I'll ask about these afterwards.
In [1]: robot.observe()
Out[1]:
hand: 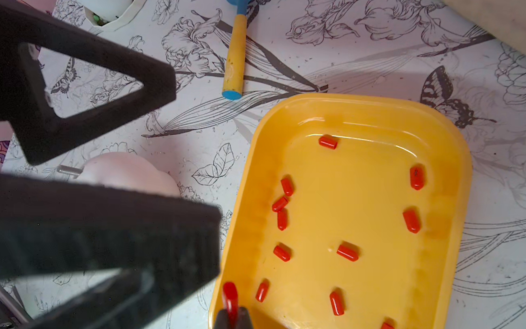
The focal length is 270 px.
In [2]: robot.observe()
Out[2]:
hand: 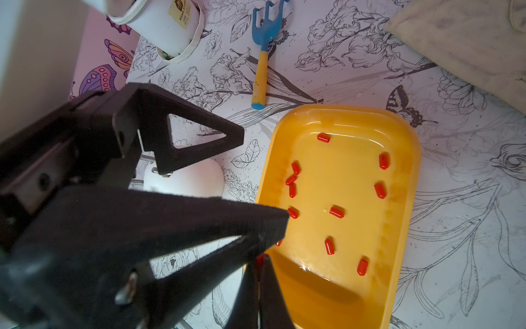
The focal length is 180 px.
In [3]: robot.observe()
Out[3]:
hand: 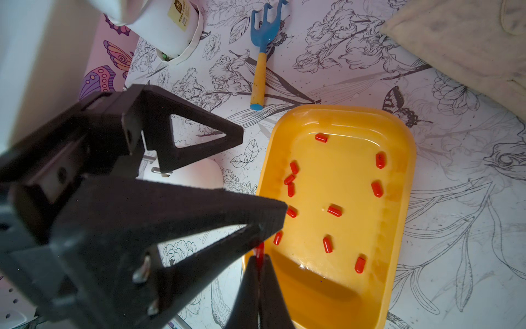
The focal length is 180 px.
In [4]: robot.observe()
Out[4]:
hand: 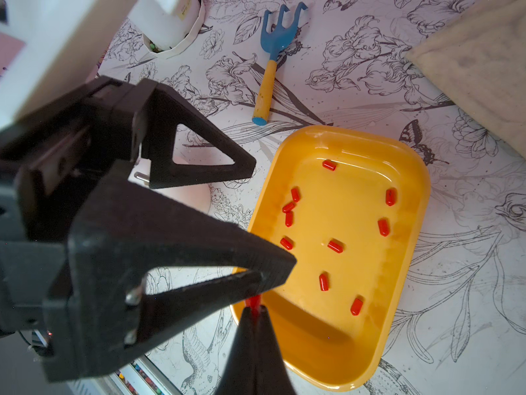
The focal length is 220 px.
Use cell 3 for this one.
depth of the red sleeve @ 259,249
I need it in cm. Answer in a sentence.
It's about 9.4 centimetres away.

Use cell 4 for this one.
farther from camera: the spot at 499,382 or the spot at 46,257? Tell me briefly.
The spot at 499,382.

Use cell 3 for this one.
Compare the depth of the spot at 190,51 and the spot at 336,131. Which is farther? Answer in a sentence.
The spot at 190,51 is deeper.

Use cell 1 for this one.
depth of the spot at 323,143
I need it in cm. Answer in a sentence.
The depth is 30.0 centimetres.

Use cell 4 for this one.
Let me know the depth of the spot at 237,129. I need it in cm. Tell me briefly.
Approximately 39.0 centimetres.

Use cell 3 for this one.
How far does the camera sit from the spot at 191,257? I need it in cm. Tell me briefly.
8.8 centimetres or so.

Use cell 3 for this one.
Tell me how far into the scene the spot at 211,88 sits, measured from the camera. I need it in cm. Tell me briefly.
Estimated at 42.9 centimetres.

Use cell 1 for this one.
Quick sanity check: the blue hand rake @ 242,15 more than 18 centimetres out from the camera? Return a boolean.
True

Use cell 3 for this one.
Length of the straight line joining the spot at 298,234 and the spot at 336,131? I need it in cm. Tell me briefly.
15.7 centimetres or so.

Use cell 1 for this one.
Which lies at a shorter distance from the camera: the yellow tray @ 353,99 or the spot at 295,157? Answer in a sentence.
The closer one is the yellow tray @ 353,99.

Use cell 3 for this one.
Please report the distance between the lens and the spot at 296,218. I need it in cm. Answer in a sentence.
The camera is 28.9 centimetres from the spot at 296,218.

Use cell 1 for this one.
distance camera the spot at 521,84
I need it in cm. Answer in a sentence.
Its depth is about 26.1 centimetres.

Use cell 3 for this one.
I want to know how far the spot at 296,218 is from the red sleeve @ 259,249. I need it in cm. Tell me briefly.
20.9 centimetres or so.

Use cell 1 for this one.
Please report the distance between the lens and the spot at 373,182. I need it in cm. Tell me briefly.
Estimated at 28.0 centimetres.

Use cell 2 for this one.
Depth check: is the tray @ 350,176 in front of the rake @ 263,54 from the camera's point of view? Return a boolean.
True

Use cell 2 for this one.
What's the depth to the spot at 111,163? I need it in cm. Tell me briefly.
Maybe 9.3 centimetres.

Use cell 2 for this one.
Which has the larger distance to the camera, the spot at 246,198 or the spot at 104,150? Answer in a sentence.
The spot at 246,198 lies farther out.

